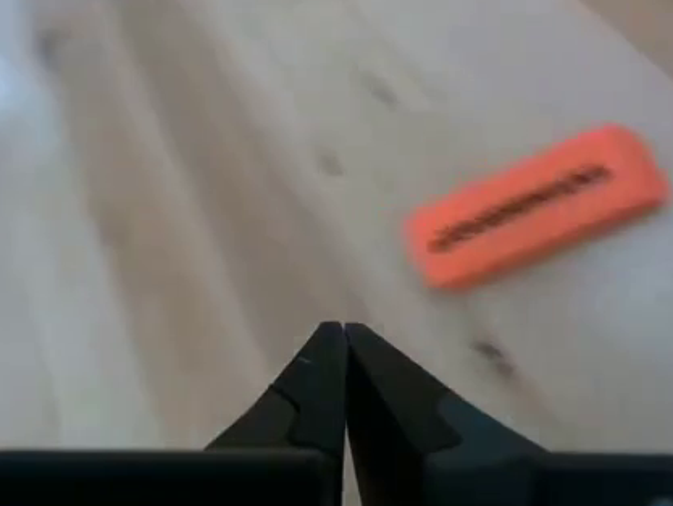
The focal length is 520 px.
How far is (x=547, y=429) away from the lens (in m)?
0.126

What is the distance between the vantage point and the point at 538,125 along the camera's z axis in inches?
5.70

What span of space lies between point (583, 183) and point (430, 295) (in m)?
0.047

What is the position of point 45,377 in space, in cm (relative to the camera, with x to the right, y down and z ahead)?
(-11.3, 4.8, 19.4)

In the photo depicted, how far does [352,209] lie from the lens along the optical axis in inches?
6.31

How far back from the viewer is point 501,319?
13.6 cm

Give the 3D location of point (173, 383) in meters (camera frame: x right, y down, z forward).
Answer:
(-0.054, 0.043, 0.170)

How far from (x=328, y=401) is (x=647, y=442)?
0.282ft

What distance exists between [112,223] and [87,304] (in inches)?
1.29

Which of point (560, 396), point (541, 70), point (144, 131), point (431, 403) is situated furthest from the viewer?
point (144, 131)

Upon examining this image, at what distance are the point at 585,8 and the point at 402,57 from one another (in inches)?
2.00

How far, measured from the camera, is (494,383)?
13.2 centimetres

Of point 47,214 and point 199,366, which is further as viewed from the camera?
point 47,214

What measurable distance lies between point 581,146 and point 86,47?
0.218 metres

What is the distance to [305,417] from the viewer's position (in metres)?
0.065

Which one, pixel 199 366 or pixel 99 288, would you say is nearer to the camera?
pixel 199 366

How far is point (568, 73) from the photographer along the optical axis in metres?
0.145

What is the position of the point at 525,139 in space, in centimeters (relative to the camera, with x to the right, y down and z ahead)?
(5.0, -3.0, 14.5)

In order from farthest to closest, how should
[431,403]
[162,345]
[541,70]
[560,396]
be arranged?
[162,345]
[541,70]
[560,396]
[431,403]

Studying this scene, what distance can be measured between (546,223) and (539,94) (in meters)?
0.037

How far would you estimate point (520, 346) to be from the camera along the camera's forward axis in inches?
5.21

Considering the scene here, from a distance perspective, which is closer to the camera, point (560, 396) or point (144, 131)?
point (560, 396)

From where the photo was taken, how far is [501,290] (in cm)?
13.8
